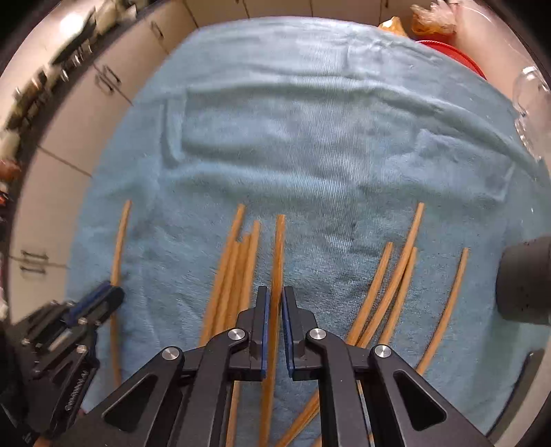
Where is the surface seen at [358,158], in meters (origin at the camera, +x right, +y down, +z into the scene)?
(0.064, -0.059, 0.139)

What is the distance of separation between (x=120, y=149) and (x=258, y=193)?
185 millimetres

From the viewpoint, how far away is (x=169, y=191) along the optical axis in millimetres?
159

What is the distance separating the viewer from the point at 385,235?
0.13 m

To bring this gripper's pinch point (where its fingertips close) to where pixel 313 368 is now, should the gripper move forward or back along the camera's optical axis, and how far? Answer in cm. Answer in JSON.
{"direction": "back", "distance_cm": 6.4}

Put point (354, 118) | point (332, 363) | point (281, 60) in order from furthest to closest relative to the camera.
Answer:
point (281, 60) > point (354, 118) > point (332, 363)

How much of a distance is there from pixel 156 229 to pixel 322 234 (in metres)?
0.13

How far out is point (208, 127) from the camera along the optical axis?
16.5 centimetres

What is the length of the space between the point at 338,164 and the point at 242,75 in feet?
0.48

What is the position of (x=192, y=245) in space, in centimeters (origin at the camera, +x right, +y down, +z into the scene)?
(-5.8, 0.5, 14.7)

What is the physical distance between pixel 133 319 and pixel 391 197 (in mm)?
227

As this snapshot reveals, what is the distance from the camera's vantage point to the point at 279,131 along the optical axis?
15.2cm

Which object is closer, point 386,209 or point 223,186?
point 386,209

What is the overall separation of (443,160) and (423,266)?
95 millimetres

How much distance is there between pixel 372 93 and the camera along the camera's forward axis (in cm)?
14.7

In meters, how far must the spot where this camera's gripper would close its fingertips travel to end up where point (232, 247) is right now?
0.04

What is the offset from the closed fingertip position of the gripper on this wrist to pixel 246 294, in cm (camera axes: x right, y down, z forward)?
(-1.7, 0.0, 0.2)

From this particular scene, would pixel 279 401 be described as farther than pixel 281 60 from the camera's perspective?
No

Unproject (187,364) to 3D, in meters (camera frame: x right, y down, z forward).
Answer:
(-0.031, 0.047, 0.064)

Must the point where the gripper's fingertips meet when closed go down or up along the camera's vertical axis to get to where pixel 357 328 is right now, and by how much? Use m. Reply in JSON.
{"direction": "down", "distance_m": 0.021}

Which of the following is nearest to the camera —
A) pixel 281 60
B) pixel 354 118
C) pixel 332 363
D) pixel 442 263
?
pixel 332 363

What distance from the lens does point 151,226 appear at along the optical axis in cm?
15.6

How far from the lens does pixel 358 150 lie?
14.0cm

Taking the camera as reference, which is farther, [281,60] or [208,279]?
[281,60]

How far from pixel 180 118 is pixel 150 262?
0.468ft

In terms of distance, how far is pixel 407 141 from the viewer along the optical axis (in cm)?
13.4

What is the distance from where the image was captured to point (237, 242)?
14.1 centimetres
